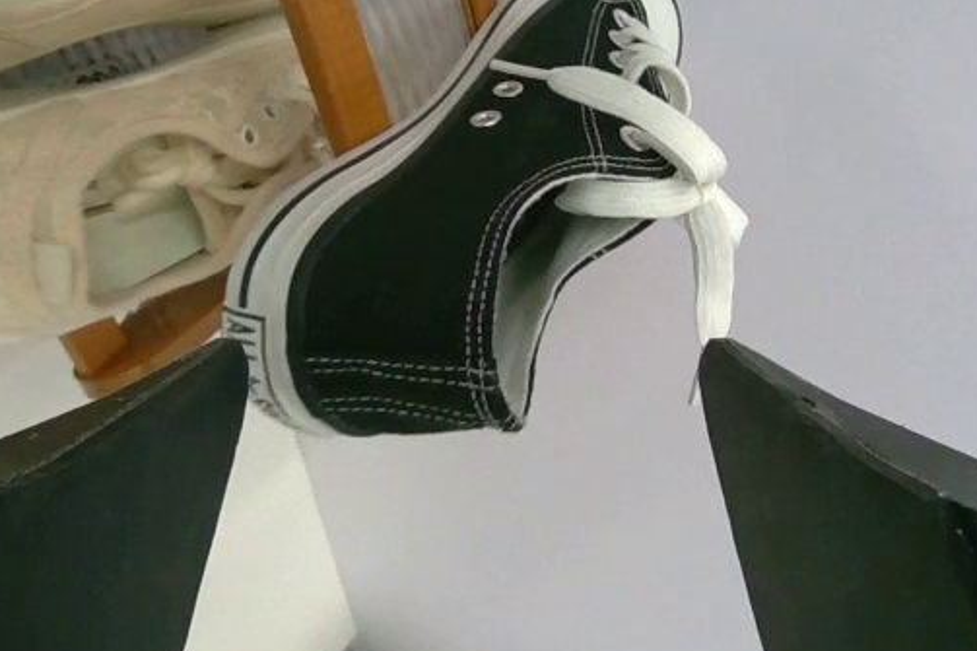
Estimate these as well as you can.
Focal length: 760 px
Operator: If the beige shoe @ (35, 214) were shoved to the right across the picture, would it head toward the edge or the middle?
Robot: the middle
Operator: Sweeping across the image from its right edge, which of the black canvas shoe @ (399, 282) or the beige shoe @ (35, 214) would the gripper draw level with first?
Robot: the black canvas shoe
